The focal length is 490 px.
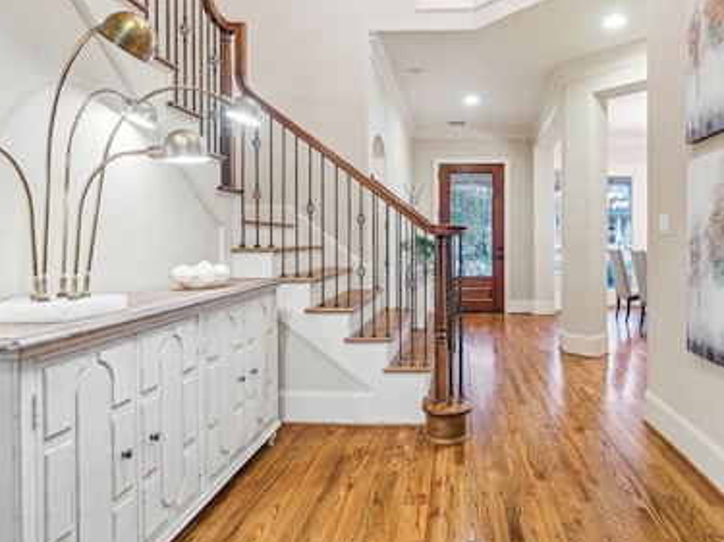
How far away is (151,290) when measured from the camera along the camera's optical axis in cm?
258

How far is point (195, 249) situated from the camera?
9.88ft

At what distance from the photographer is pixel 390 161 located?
18.1ft

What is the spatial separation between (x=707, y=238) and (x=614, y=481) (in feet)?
4.00

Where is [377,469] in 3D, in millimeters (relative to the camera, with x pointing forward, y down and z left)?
(2533, 976, -108)

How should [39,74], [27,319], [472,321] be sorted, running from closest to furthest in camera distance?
1. [27,319]
2. [39,74]
3. [472,321]

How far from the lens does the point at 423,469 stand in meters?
2.49

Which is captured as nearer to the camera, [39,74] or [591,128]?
[39,74]

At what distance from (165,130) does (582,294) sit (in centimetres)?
384

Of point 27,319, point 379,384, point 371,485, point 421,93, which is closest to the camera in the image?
point 27,319

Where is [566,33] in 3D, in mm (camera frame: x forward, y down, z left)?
(3837, -2026, -1754)

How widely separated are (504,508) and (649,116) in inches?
95.0

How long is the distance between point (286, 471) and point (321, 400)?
63 cm

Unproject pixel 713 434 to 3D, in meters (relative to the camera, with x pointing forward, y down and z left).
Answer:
(2.10, 0.77, -1.64)

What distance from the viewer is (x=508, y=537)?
188 cm

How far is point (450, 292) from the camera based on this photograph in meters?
2.95

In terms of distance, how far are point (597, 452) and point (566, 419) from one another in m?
0.47

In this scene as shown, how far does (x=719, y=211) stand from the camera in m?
1.93

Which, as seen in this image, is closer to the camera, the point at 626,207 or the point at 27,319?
the point at 27,319

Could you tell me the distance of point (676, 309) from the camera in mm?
2457

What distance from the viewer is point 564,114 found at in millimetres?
4674

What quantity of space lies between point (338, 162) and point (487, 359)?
246 cm

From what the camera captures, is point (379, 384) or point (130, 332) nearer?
point (130, 332)
